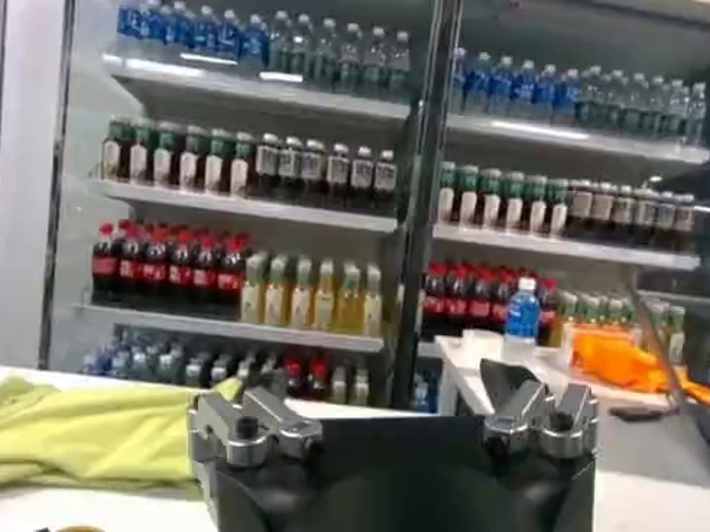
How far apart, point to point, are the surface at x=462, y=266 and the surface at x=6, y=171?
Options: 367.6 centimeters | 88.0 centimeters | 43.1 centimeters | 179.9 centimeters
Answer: 179.9 centimeters
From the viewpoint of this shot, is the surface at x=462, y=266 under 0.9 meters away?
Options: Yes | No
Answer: No
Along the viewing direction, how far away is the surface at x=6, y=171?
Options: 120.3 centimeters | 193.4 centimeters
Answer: 193.4 centimeters
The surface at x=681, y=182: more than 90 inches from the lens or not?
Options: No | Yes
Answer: No
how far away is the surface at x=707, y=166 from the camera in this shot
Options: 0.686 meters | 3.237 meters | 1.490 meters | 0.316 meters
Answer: 1.490 meters
